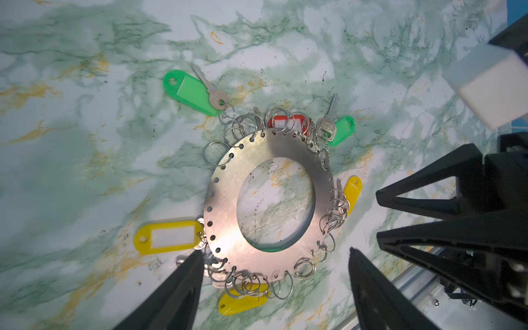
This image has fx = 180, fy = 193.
Scanning upward from the bottom edge of the image, which of the key located at column 217, row 95 or the yellow tag located at column 156, row 237 do you hit last?
the key
If the image is read out row by row starting from the top, is the yellow tag located at column 156, row 237 reached before the green tag located at column 186, row 88?
no
Does the yellow tag located at column 156, row 237 appear somewhere other than left of the photo's centre?
no
